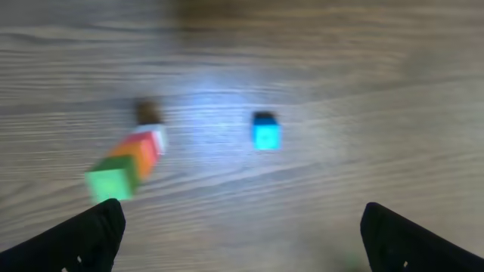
[request] Along the approach direction, how far must the gripper still advance to reach the blue cube located at column 265, row 134? (in cm) Format: JSON
[reply] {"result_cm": 14.9}
[request] Does the blue cube located at column 265, row 134 lie on the left-hand or right-hand side of the gripper? Format: JSON
[reply] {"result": "right"}
